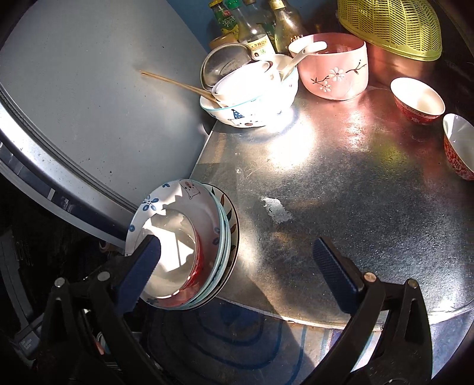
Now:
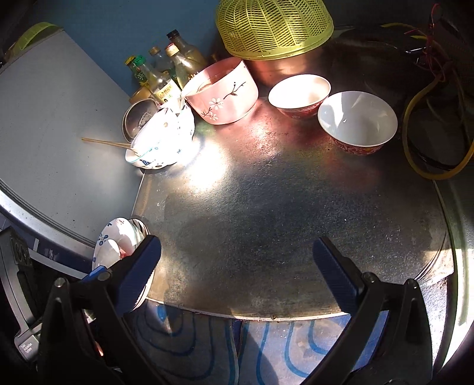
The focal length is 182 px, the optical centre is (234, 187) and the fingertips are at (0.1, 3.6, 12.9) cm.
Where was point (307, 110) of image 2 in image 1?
[427, 118]
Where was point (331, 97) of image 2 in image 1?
[448, 115]
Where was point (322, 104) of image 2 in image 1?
[443, 118]
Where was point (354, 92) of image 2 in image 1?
[461, 118]
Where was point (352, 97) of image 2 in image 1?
[460, 123]
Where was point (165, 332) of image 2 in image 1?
[228, 338]
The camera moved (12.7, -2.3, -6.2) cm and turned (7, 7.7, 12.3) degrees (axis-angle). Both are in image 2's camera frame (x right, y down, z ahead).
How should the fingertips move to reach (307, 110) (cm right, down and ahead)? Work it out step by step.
Same point in image 1: (427, 118)
Lens distortion: too large to triangulate
Estimated depth ≈ 24.2 cm
Right of the camera ≈ 11.0 cm
Down from the camera ≈ -11.6 cm
From the fingertips = (right, down, depth) - fingertips = (11.0, -11.6, 24.2) - (0.1, 3.6, 12.9) = (10.9, -15.2, 11.3) cm
Between the fingers? no
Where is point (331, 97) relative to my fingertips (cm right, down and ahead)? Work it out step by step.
Same point in image 1: (448, 115)
Lens distortion: too large to triangulate
Estimated depth ≈ 21.2 cm
Right of the camera ≈ 14.0 cm
Down from the camera ≈ -13.0 cm
From the fingertips = (right, down, depth) - fingertips = (14.0, -13.0, 21.2) - (0.1, 3.6, 12.9) = (13.9, -16.6, 8.3) cm
Between the fingers? no
